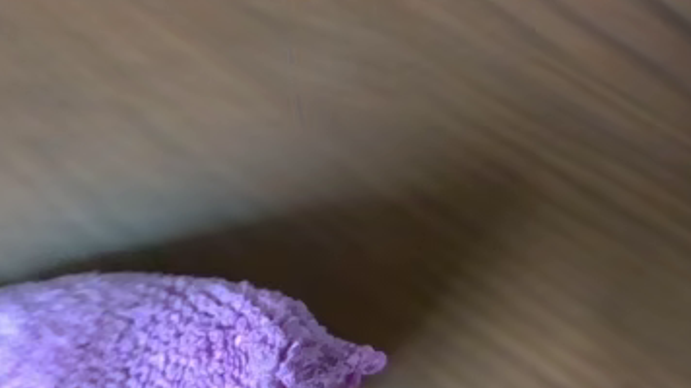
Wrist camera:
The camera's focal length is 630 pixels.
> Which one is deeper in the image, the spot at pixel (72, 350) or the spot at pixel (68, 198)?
The spot at pixel (68, 198).
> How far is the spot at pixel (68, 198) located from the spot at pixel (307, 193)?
~8.4cm.
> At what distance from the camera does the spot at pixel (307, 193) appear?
~20.1cm.
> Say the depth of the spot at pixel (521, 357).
~19.1cm.
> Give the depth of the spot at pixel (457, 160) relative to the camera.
~19.6cm.
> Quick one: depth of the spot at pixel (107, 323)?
~18.1cm.
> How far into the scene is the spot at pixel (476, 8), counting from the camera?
~19.8cm.
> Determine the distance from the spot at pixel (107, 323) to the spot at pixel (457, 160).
~11.6cm.
